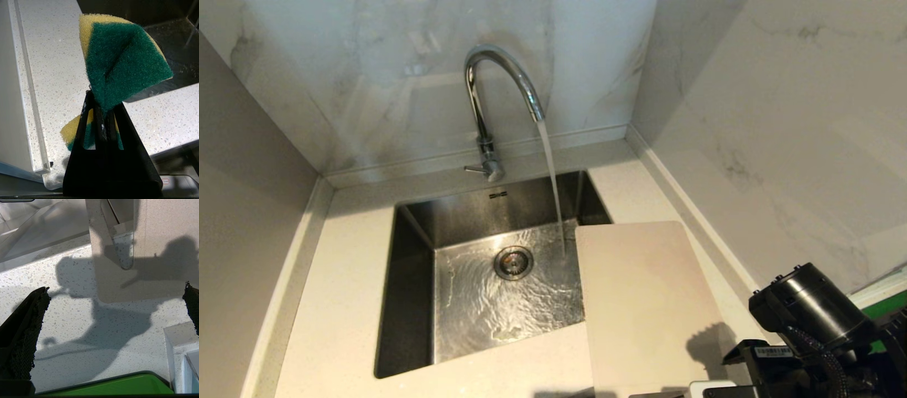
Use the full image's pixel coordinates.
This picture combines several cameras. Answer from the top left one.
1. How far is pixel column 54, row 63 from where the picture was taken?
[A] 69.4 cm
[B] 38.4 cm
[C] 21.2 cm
B
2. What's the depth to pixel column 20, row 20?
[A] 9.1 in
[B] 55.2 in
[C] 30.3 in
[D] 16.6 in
D
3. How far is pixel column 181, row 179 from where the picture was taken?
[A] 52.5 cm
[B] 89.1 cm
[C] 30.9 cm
B
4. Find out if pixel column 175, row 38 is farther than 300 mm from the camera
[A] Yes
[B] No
A
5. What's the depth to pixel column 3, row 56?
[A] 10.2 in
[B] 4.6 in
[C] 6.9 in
A
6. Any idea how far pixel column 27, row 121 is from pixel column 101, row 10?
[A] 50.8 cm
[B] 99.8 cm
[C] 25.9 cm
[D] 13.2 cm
A
